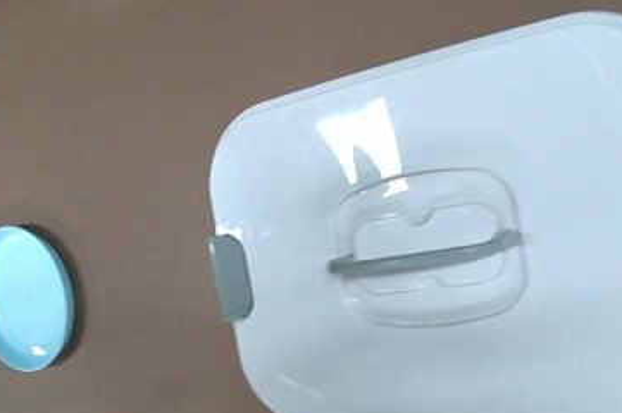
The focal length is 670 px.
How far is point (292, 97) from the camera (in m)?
0.461
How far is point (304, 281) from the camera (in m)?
0.475
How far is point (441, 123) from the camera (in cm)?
41.2
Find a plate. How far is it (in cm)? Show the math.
Position in the image: (19, 283)
Edges: (21, 229), (21, 370)
Size in the image = 370 - 229 = 141 px
Actual size ≈ 18.7 cm
Distance = focal length × actual size / size in the image = 670 × 18.7 / 141 = 88.9 cm
